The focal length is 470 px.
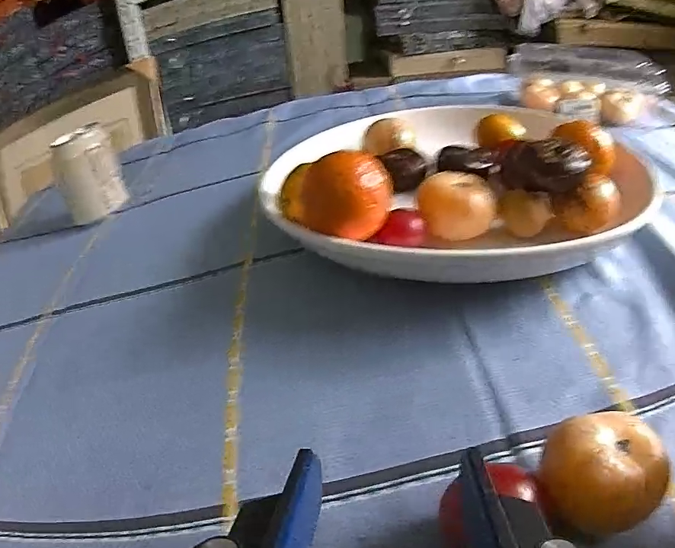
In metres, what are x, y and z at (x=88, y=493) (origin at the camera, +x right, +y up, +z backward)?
(-0.111, -0.089, -0.166)

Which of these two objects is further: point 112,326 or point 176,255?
point 176,255

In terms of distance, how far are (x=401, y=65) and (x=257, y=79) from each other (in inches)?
16.60

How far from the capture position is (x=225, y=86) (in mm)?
1309

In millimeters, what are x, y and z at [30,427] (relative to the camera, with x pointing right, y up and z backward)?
(-170, -74, -205)

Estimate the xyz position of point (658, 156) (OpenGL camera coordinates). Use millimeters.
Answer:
(293, 123, -356)

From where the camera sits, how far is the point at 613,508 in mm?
105

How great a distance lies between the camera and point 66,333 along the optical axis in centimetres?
27.0

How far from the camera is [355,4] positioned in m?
1.319

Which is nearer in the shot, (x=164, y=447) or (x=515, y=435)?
(x=515, y=435)

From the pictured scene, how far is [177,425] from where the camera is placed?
0.627ft

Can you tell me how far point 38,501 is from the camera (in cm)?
16.5

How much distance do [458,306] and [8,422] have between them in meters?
0.258

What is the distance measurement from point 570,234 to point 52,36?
5.277 feet

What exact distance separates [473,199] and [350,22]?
4.445 ft

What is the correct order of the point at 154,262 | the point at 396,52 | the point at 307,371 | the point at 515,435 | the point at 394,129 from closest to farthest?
the point at 515,435, the point at 307,371, the point at 154,262, the point at 394,129, the point at 396,52

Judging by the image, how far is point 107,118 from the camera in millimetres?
1197

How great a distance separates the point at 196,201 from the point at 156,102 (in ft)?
3.418

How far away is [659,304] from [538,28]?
1.312m

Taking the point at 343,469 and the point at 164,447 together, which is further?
the point at 164,447

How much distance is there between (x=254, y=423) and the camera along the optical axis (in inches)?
7.29

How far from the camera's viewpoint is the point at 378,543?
0.133 meters

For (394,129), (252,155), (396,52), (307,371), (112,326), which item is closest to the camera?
(307,371)
